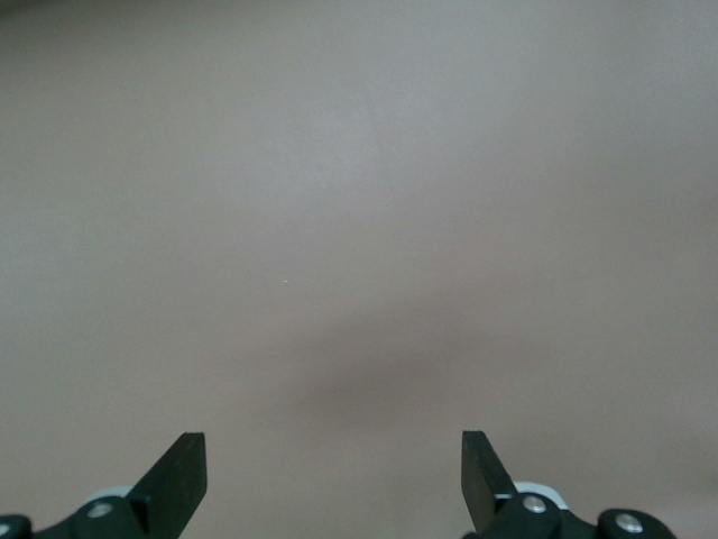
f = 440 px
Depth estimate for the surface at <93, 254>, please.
58.8 cm
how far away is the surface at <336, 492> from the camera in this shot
63.6 cm
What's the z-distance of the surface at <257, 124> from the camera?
56.3 cm
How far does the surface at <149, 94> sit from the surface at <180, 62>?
5.8 cm
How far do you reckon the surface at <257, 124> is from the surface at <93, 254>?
28.6 cm
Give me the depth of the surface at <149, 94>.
55.9 cm
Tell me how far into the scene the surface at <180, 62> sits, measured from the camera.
55.3 cm
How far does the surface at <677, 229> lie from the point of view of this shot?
58.0 cm
